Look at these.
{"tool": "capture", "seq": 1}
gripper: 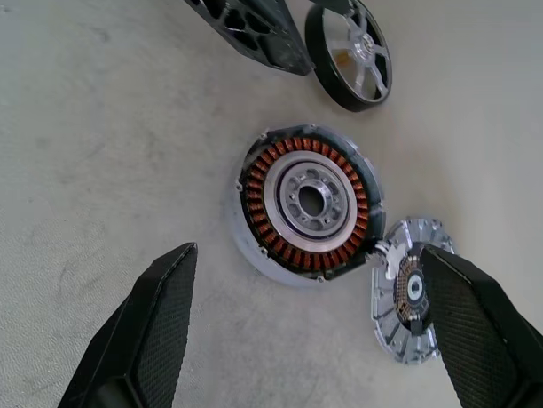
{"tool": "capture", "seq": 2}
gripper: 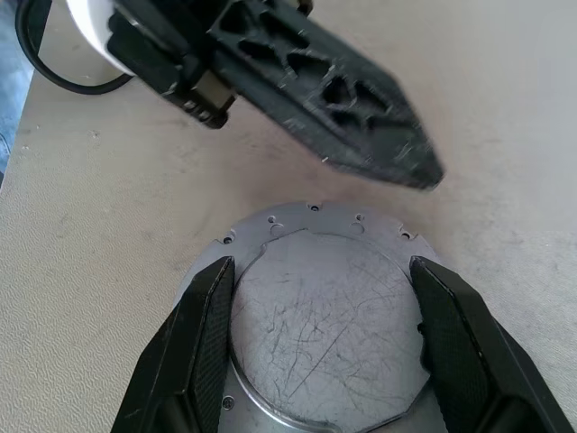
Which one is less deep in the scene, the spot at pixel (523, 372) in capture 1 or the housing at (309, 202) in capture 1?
It's the spot at pixel (523, 372) in capture 1.

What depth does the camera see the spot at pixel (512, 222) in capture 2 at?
Roughly 14.3 centimetres.

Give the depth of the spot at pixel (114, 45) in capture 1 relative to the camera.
That's 18.7 centimetres.

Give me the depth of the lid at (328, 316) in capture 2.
Estimated at 9.4 centimetres.

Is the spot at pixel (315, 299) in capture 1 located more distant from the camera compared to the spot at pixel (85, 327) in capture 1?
Yes

